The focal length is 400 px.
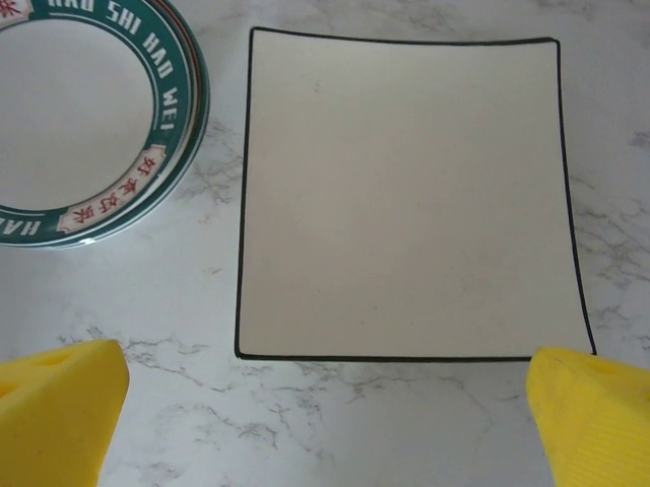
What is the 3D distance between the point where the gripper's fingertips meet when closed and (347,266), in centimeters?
15.8

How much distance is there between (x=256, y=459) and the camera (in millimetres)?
255

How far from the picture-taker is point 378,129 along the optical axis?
0.943ft

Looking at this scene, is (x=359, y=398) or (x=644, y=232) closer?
(x=359, y=398)

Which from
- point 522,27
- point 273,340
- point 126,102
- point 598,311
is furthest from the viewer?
point 522,27

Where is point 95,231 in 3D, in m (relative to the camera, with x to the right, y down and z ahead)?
(-0.136, -0.006, 0.236)

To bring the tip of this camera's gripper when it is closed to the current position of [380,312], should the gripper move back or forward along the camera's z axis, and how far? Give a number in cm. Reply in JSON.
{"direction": "forward", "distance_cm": 15.0}

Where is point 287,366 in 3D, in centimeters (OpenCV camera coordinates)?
(-2.4, 8.3, 26.4)

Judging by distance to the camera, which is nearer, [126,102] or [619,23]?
[126,102]

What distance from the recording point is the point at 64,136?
25.5 cm

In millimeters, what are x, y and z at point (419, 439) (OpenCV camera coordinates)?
(63, 131, 260)

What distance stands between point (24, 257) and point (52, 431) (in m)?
0.251

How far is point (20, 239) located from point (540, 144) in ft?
1.130

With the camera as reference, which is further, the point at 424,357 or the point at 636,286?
the point at 636,286

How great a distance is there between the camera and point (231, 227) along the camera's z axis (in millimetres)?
277

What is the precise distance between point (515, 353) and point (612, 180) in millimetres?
161

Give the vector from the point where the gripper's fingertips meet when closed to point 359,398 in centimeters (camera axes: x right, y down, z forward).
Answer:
(2.2, 7.4, 16.8)

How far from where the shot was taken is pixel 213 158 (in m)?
0.284

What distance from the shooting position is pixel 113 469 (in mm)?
250

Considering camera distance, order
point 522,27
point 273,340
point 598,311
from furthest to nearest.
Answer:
point 522,27 > point 598,311 > point 273,340

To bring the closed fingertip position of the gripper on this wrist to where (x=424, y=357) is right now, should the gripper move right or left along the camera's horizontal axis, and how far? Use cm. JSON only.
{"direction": "right", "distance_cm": 6.0}

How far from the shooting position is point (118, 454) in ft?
0.826

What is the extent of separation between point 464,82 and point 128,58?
0.768ft

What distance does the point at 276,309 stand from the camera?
0.238 meters

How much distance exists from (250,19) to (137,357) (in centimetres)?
25.9

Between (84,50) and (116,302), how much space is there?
6.68 inches

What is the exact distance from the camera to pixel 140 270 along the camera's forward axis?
27.0 cm
